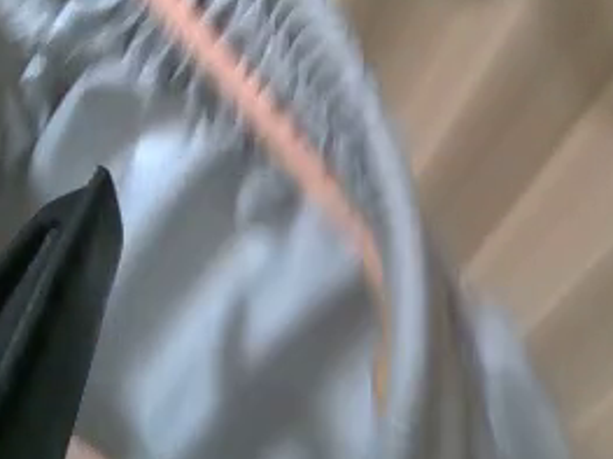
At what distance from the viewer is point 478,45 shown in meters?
0.667

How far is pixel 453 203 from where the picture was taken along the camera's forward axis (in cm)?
76.1

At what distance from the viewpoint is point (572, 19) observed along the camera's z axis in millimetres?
609

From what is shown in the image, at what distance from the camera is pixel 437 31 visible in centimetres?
68.3

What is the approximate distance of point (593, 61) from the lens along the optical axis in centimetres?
61.5

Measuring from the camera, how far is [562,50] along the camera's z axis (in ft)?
2.051

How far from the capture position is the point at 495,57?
0.664 m

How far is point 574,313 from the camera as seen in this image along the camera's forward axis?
72.8 cm

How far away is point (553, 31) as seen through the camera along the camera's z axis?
2.040 feet

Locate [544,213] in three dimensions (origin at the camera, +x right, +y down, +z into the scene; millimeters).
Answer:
(226, -15, 705)
